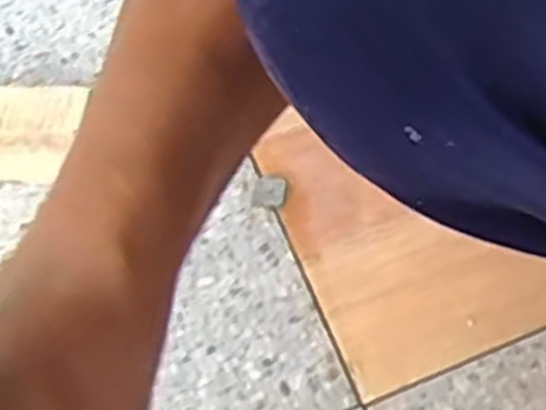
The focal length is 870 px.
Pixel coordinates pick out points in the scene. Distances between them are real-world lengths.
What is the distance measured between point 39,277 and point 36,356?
0.028 meters

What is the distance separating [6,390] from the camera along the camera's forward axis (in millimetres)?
198

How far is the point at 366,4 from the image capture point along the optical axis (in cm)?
18.3

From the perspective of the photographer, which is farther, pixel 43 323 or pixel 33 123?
pixel 33 123

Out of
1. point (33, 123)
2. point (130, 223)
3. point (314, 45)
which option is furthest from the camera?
point (33, 123)

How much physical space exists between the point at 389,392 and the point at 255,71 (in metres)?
0.268

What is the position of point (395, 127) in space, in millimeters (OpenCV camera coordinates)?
(30, -19, 210)

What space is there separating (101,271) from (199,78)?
0.074 m

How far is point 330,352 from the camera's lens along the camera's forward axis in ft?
1.692

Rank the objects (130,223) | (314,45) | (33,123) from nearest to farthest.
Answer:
(314,45) → (130,223) → (33,123)

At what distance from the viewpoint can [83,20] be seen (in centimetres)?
68.2

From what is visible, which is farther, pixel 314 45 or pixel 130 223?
pixel 130 223

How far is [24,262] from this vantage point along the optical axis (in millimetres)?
240

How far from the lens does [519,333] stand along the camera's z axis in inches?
20.06

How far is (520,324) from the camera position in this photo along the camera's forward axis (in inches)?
20.17

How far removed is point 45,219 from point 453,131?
0.121 meters

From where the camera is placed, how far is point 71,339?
21.3 cm

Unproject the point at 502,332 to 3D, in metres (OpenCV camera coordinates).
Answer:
(0.136, 0.075, 0.511)

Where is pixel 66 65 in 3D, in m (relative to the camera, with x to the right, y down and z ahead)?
(-0.152, -0.104, 0.658)

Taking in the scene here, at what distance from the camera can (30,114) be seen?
551mm

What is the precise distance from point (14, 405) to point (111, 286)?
3.9 centimetres

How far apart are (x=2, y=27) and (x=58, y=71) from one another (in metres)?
0.068
